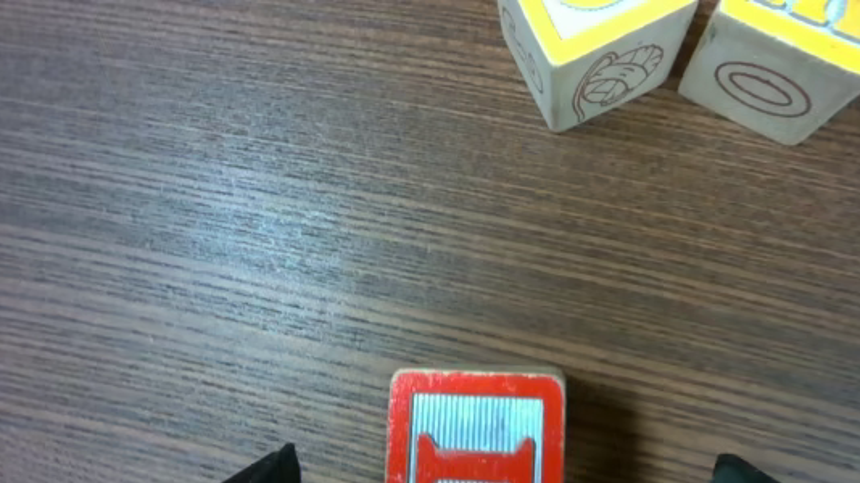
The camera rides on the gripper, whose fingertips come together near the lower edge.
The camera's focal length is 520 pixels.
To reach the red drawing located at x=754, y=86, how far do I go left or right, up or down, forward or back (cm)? right by 4.9, up by 6.5 and forward by 3.8
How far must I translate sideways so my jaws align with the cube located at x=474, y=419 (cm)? left by 0.5
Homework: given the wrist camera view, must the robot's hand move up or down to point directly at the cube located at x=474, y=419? up
